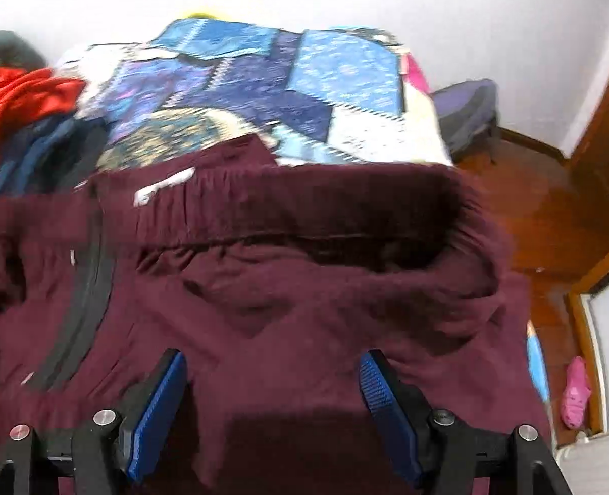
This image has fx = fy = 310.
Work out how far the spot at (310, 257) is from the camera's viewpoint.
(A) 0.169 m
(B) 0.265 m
A
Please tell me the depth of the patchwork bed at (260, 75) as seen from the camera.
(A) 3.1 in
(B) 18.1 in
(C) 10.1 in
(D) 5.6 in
B
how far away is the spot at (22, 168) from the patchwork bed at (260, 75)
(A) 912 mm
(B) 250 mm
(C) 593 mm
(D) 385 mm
D
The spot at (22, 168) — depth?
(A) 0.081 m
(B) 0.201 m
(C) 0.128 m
B
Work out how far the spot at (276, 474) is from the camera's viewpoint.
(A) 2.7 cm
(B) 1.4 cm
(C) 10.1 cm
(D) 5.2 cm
C
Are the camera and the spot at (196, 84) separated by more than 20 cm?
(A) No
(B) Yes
B
